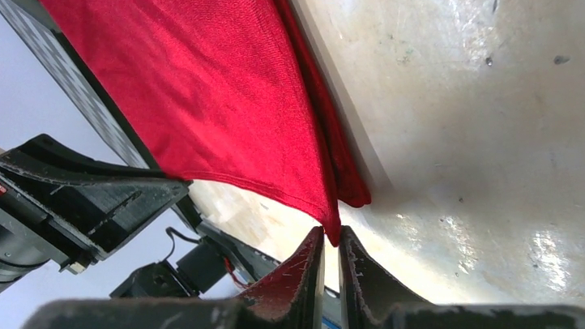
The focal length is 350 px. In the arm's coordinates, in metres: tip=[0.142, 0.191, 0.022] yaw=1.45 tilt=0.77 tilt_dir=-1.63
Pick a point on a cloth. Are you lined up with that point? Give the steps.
Cloth: at (194, 53)
Going straight down, the gripper lands at: (351, 212)
Offset right in the picture: about -0.092 m
Offset up in the picture: about 0.040 m
Picture right, in the arm's axes = (cos(yaw), sin(yaw)) = (cos(1.45), sin(1.45)) = (0.121, 0.993)
Picture up, in the arm's axes = (-sin(yaw), cos(yaw)) = (-0.993, 0.121)
Move = offset right * picture right + offset up * picture up = -0.092 * (0.121, 0.993) + 0.040 * (-0.993, 0.121) = (-0.051, -0.087) m
Target = tip + move = (0.142, 0.191) + (-0.051, -0.087) = (0.091, 0.104) m
Distance to move = sqrt((-0.051)^2 + (-0.087)^2) = 0.101 m
Lined up (within 0.02 m)? 0.101 >= 0.02, so no
